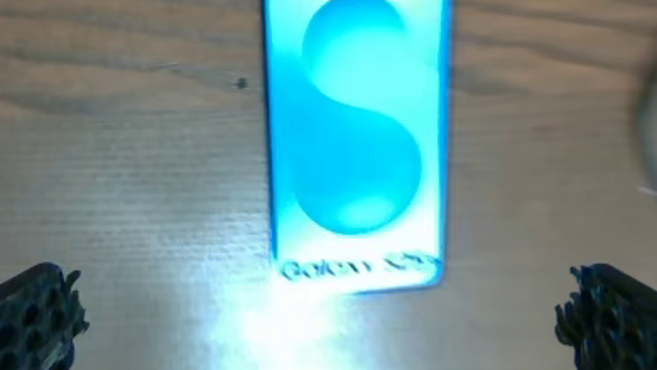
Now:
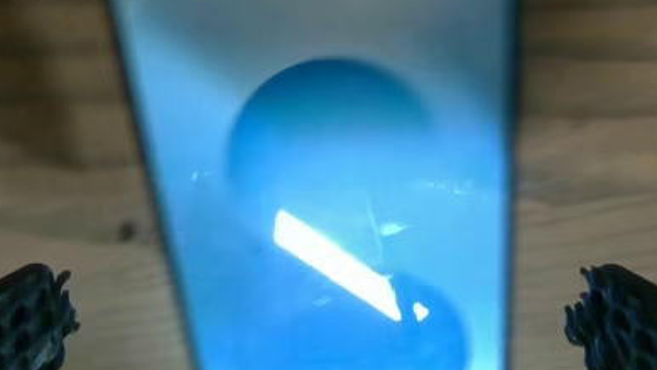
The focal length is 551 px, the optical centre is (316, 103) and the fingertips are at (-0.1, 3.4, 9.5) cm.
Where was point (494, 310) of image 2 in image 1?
[438, 157]
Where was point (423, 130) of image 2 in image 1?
[404, 38]
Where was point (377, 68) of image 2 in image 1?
out of view
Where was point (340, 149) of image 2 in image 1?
[362, 42]
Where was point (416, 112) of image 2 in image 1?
[401, 27]
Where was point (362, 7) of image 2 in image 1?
out of view
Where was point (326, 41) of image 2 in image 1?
out of view
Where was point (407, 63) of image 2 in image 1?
out of view
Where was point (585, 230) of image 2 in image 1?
[487, 112]
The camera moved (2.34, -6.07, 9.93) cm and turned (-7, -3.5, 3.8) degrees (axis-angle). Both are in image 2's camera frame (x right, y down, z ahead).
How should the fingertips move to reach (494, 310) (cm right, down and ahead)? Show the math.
Match in image 1: (438, 157)
Lens distortion: small
Corrected for the turn = (438, 157) rotated by (7, 3.5, -3.8) degrees = (474, 80)
Shift in y = 80 − 310 = -230 px
Pixels from centre = 80 − 103 = -23 px
Depth = (focal length × move down − pixels from centre × move ahead) / shift = (551 × (-6.07) − (-23) × 9.93) / (-230) = (-3344.57 − (-228.39)) / (-230) = -3116.18 / (-230) = 13.5 cm
Right of the camera = (x − centre x) × depth / focal length = (494 − 316) × 13.5 / 551 = 4.4 cm
Down from the camera = (y − centre y) × depth / focal length = (310 − 103) × 13.5 / 551 = 5.1 cm
From the fingertips = (right, down, depth) − fingertips = (4.4, 5.1, 13.5) − (-0.1, 3.4, 9.5) = (4.5, 1.7, 4.0) cm
Between the fingers? no
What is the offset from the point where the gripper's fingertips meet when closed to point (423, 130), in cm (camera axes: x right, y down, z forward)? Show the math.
Match in image 1: (404, 38)
Lens distortion: small
Corrected for the turn = (404, 38) rotated by (7, 3.5, -3.8) degrees = (434, -40)
Shift in y = -40 − 130 = -170 px
Pixels from centre = -40 − 103 = -143 px
Depth = (focal length × move down − pixels from centre × move ahead) / shift = (551 × (-6.07) − (-143) × 9.93) / (-170) = (-3344.57 − (-1419.99)) / (-170) = -1924.58 / (-170) = 11.3 cm
Right of the camera = (x − centre x) × depth / focal length = (423 − 316) × 11.3 / 551 = 2.2 cm
Down from the camera = (y − centre y) × depth / focal length = (130 − 103) × 11.3 / 551 = 0.6 cm
From the fingertips = (right, down, depth) − fingertips = (2.2, 0.6, 11.3) − (-0.1, 3.4, 9.5) = (2.3, -2.8, 1.8) cm
Between the fingers? no
